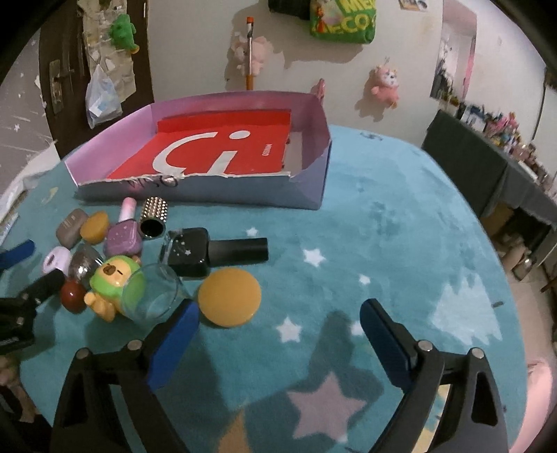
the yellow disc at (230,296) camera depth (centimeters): 11.8
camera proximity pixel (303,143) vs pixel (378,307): pixel (378,307)
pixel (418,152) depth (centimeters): 32.7
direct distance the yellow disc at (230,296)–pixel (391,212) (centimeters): 17.3
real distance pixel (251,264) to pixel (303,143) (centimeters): 22.0
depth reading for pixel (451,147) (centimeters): 81.4
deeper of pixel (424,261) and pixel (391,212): pixel (391,212)
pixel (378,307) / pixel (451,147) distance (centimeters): 129.6
